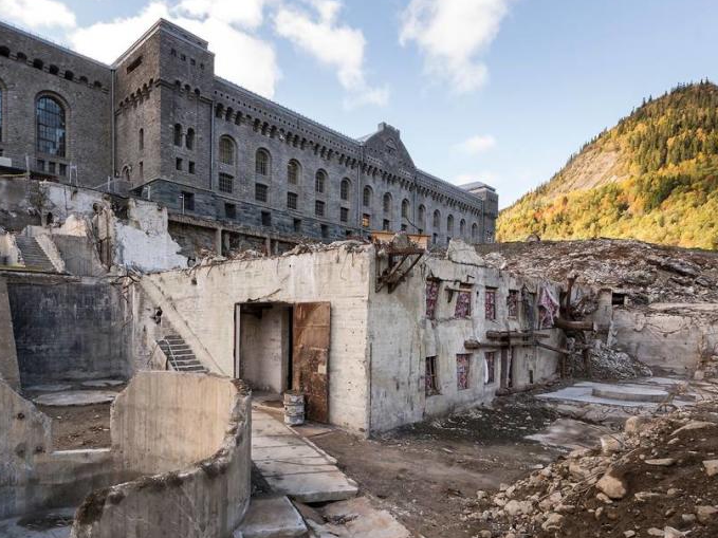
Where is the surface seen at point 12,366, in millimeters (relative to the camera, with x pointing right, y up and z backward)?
(-10172, -2846, -11664)

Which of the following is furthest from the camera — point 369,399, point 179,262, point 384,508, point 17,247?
point 179,262

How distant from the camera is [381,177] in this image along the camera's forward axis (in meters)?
47.8

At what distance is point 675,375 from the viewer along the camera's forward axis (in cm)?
1759

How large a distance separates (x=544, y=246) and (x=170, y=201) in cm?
2820

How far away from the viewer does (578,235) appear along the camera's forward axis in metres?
80.4

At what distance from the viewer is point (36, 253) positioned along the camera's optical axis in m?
17.0

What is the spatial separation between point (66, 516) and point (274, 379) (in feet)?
21.2

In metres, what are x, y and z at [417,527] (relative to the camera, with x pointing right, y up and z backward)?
(0.75, -3.42, -5.58)

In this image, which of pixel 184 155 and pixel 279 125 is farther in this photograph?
pixel 279 125

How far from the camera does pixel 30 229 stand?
19.3 metres

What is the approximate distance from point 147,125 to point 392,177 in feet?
87.3

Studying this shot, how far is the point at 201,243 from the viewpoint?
89.4 ft

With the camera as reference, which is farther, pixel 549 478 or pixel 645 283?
pixel 645 283

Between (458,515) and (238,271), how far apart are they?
828 centimetres

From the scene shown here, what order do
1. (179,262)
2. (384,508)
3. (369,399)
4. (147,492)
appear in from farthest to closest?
(179,262)
(369,399)
(384,508)
(147,492)

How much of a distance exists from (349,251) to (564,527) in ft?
21.0

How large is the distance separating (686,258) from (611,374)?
13999 millimetres

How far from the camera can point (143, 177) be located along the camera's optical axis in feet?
98.8

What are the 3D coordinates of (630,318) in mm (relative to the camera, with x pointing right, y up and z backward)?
(11653, -2179, -19238)

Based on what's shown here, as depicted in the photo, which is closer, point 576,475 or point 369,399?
point 576,475

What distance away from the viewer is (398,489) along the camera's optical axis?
6710 mm

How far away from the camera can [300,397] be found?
9618 mm
